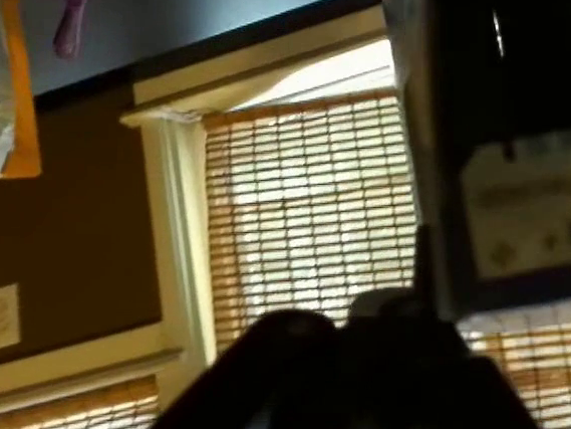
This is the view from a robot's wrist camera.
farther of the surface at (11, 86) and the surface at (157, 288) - The surface at (157, 288)
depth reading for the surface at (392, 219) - 1.14 meters
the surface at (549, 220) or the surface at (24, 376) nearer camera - The surface at (549, 220)
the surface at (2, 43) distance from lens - 0.50 meters
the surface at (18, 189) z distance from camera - 1.27 meters
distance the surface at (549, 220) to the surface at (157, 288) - 1.11 meters
